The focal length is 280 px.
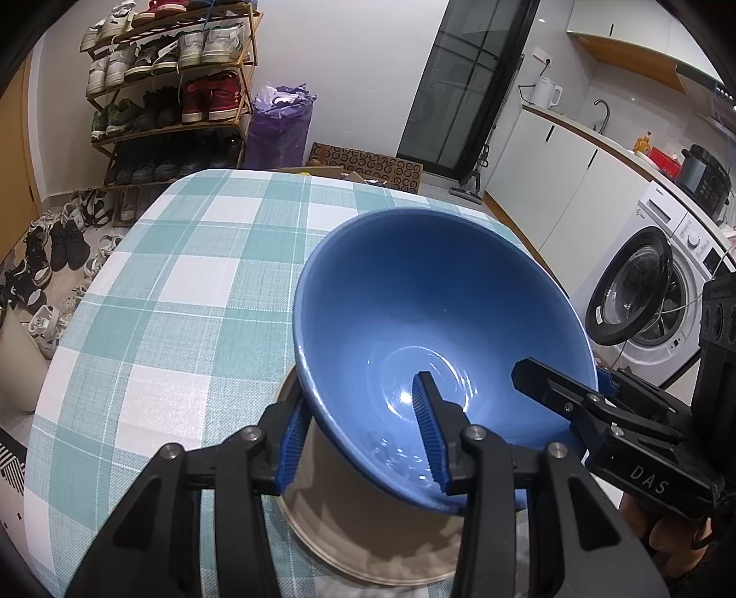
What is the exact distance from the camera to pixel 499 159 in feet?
5.71

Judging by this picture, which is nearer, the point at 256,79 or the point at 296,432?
the point at 296,432

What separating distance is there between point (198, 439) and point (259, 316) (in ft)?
0.41

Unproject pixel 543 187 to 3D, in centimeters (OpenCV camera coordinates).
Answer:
(107.2, -71.0, 134.4)

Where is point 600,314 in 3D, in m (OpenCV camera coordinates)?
(0.879, 0.035, 0.783)

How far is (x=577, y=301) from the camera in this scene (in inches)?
40.76

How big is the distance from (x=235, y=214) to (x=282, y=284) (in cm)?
15.6

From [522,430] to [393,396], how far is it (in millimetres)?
84

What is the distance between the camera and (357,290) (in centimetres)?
16.1

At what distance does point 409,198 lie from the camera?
0.52m

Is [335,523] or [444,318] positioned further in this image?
[444,318]

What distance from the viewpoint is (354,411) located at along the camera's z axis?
13.7 cm

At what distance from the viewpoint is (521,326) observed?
0.17 metres

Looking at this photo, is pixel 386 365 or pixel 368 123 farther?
pixel 368 123

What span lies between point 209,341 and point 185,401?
6.0 cm

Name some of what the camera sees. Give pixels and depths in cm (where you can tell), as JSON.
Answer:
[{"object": "purple bag", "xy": [281, 124], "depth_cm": 68.8}, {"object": "large blue bowl", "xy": [414, 299], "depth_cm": 19.3}, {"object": "washing machine", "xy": [644, 285]}, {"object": "checked tablecloth", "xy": [184, 299], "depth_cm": 23.6}, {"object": "beige plate", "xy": [368, 543], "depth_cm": 12.9}, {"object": "shoe rack", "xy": [170, 92]}]

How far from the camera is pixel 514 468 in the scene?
0.06 meters

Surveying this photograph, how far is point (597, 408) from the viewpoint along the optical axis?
0.09 meters
